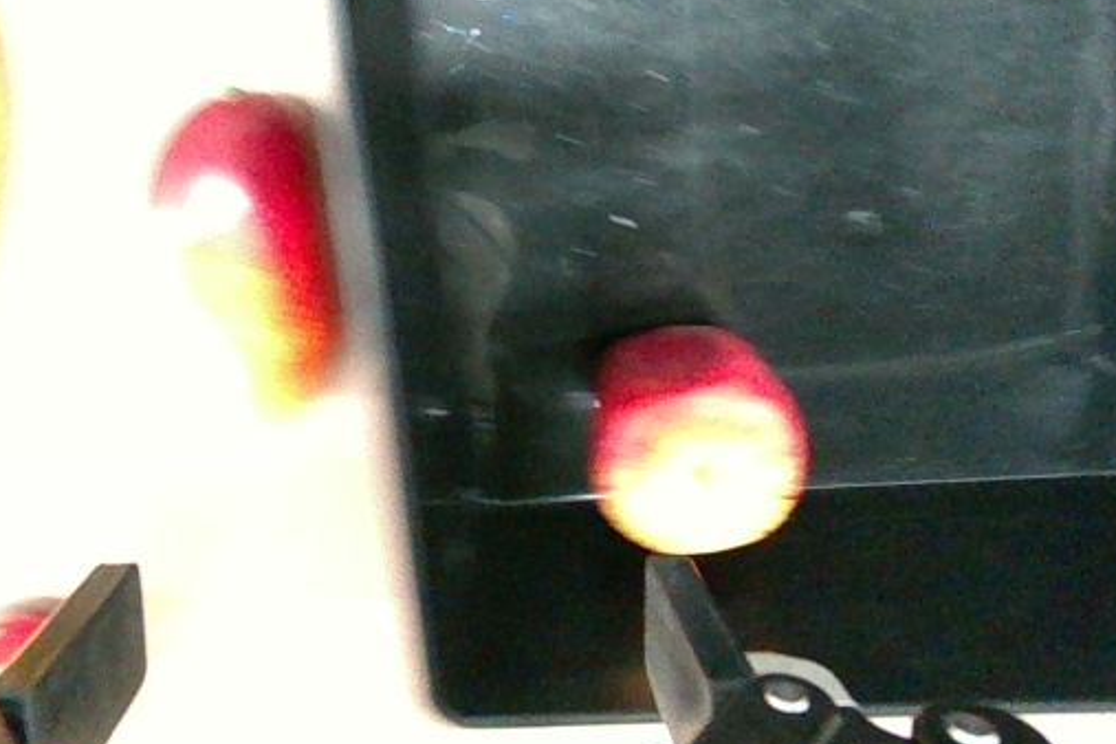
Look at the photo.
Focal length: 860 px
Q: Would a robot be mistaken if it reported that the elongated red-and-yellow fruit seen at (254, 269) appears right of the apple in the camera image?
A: yes
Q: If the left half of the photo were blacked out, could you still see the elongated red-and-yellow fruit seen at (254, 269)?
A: no
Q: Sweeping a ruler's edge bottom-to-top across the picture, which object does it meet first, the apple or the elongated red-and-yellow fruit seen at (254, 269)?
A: the apple
